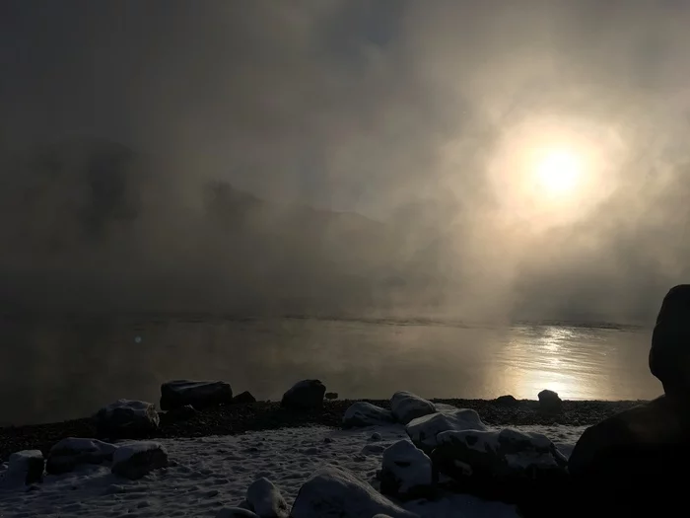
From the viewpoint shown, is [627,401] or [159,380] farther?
[159,380]

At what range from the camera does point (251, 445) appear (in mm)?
9977

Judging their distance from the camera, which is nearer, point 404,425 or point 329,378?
point 404,425

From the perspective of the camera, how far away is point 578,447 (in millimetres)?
6727

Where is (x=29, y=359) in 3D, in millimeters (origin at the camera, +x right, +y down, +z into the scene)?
(-21196, 6746, 30453)

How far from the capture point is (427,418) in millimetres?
9109

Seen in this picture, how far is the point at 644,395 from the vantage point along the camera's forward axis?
918 inches

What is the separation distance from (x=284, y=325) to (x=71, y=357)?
4073 centimetres

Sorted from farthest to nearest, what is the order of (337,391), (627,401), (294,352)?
(294,352)
(337,391)
(627,401)

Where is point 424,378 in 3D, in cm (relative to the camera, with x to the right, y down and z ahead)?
(460, 691, 2630)

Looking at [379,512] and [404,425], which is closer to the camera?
[379,512]

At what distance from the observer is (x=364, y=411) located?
12375 millimetres

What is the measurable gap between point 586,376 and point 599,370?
4371mm

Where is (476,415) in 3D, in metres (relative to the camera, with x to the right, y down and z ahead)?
(2.70, 3.22, 9.32)

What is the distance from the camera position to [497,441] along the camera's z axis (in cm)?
693

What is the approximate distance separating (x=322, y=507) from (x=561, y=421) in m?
10.5

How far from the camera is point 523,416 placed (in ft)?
46.1

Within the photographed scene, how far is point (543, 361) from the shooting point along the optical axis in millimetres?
35875

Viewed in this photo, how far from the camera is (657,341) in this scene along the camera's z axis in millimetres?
6574

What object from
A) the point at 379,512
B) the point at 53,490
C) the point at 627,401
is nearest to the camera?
the point at 379,512

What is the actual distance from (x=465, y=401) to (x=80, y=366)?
22.8 meters

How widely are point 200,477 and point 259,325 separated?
61.2 metres

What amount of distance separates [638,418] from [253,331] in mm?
53016
